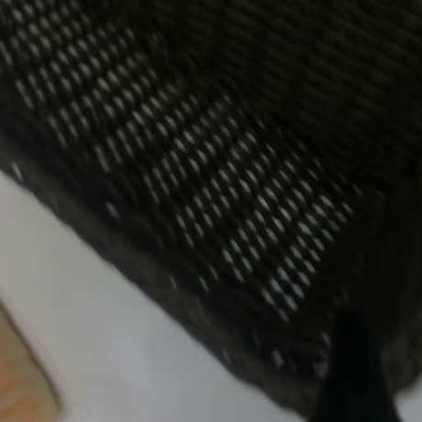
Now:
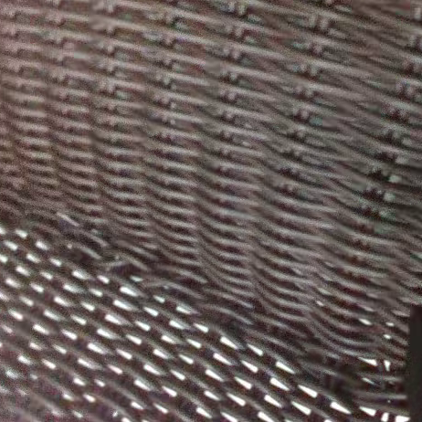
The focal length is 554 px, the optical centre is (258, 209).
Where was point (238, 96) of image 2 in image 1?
out of view
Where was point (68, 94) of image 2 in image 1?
out of view
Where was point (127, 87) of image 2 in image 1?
out of view
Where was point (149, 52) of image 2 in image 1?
out of view
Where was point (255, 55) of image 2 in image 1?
out of view
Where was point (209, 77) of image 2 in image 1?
out of view
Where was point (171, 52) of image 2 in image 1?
out of view
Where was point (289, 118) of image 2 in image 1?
out of view
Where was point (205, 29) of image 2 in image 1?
out of view
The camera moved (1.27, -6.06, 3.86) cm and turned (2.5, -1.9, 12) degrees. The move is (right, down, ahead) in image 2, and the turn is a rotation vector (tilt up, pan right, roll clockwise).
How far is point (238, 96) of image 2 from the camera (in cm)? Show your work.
Match in image 1: out of view, so can't triangulate
Depth ≈ 17.3 cm
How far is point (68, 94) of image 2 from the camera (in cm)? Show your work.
Match in image 1: out of view, so can't triangulate
Depth ≈ 19.9 cm
